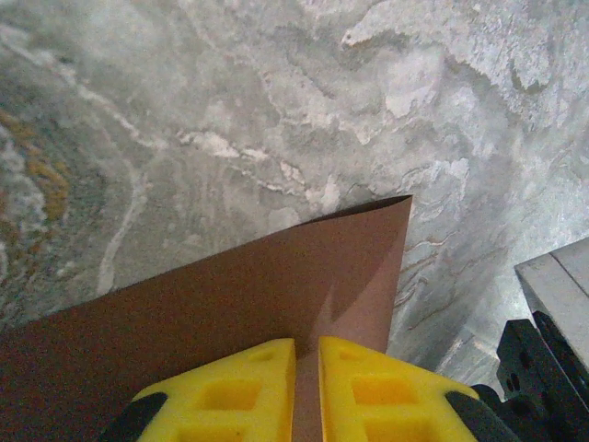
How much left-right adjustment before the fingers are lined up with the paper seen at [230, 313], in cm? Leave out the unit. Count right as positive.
-1.5
